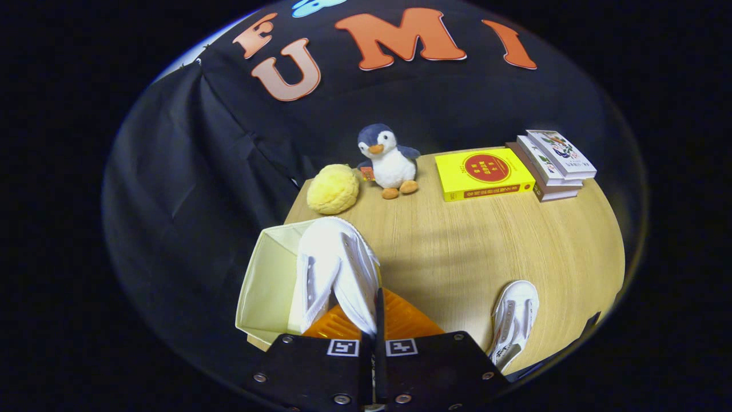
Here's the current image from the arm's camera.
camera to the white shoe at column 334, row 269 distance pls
Approximately 11.7cm.
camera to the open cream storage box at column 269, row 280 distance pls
Approximately 34.5cm.
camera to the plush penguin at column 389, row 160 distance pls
Approximately 46.3cm.
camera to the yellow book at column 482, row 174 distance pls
Approximately 41.9cm.
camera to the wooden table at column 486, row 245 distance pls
Approximately 34.0cm.
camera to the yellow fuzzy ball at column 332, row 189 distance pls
Approximately 48.4cm.
